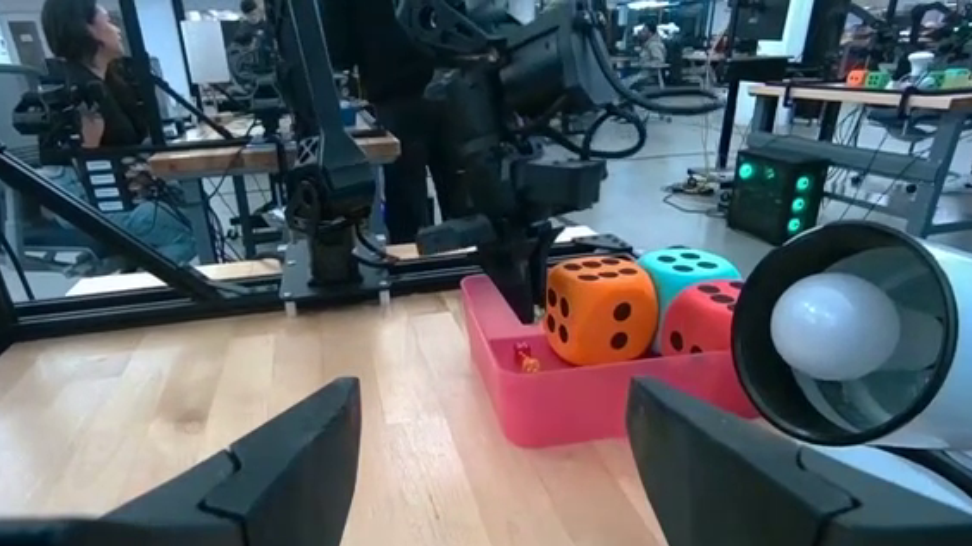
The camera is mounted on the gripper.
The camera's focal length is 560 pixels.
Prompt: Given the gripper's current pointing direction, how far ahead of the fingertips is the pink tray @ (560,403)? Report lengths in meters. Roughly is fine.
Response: ~0.24 m

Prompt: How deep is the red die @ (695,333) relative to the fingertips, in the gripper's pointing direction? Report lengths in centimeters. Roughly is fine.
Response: ~30 cm

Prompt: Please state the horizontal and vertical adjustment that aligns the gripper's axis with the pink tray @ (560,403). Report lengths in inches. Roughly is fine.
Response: 3 in to the right, then 6 in down

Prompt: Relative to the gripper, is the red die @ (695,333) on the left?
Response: no

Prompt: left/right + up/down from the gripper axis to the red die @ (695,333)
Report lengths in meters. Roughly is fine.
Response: 0.18 m to the right, then 0.12 m down

